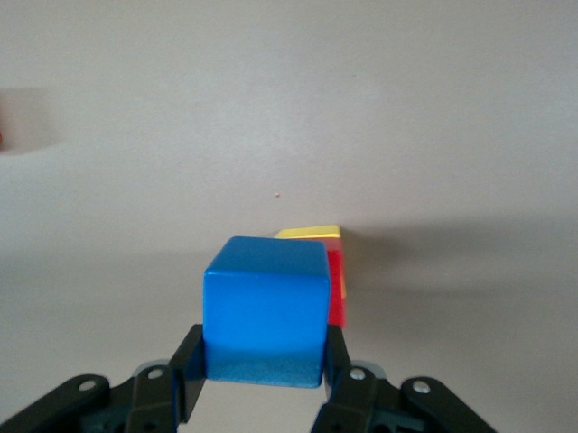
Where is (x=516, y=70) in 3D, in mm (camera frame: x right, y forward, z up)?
(172, 265, 113)

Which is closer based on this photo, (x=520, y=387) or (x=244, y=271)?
(x=244, y=271)

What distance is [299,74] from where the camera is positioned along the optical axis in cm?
28.4

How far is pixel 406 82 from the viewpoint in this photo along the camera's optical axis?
10.83 inches

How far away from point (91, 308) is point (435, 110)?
0.355 meters

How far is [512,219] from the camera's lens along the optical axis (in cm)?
27.7

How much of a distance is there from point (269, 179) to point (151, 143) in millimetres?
110

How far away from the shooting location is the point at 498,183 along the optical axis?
276 millimetres

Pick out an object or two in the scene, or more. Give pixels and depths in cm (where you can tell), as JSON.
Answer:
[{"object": "red cube", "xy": [336, 287]}, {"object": "yellow cube", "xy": [312, 233], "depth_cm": 28.0}, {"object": "blue cube", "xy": [266, 311], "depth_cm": 13.4}]

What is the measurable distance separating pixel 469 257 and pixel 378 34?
19.3 cm

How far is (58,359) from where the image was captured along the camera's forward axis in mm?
343

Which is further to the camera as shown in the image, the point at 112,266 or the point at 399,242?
the point at 112,266

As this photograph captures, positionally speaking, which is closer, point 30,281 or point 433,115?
point 433,115

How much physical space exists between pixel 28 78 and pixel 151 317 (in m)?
0.244

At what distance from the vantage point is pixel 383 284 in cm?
29.6

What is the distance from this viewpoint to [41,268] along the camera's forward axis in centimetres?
33.4

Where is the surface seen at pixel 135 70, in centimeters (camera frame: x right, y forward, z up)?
(-13.4, 30.0, 12.7)

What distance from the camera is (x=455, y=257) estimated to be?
0.286m
